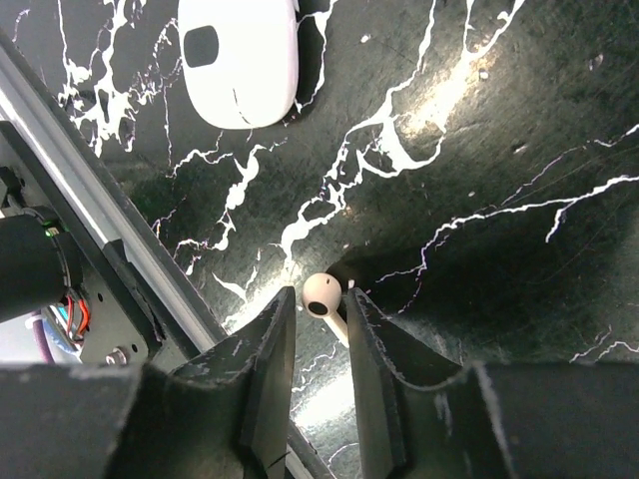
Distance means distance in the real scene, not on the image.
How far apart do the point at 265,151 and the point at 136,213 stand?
108 millimetres

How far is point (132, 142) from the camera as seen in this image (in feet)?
0.668

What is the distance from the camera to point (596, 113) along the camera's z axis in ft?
0.320

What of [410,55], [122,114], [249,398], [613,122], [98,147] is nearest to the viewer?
[249,398]

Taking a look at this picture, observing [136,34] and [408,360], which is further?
[136,34]

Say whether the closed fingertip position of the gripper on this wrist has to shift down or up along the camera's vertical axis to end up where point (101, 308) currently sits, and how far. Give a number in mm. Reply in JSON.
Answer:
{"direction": "down", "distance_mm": 23}

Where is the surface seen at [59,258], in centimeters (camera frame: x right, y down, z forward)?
(-16.4, 0.9, 24.0)

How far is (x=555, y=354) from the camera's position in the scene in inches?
4.64

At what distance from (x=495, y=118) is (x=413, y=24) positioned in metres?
0.037

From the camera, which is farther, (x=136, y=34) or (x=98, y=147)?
(x=98, y=147)

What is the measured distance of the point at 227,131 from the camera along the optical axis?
0.166 metres

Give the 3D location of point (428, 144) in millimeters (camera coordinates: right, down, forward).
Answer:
(33, -31, 122)

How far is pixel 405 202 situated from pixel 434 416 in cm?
9.6

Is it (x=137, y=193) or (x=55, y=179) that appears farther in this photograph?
(x=55, y=179)

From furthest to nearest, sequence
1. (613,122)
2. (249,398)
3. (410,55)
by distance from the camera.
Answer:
(410,55) → (613,122) → (249,398)

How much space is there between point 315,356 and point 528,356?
8.6 cm

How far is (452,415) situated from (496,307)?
97mm

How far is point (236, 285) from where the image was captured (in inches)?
7.43

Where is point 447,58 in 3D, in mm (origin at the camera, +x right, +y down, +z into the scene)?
(36, -54, 113)

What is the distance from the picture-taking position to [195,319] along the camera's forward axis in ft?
0.724

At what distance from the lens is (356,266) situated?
14.8 cm

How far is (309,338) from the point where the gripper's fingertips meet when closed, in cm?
3.2

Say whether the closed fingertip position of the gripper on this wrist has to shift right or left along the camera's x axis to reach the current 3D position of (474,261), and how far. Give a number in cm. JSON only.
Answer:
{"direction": "right", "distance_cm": 5.0}

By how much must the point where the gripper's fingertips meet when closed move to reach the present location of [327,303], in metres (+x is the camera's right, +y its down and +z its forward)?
(0.003, 0.003, -0.005)

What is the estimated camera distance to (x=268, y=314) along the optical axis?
0.368 ft

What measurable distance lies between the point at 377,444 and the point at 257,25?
12.2 centimetres

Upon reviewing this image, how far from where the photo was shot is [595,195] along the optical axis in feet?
0.335
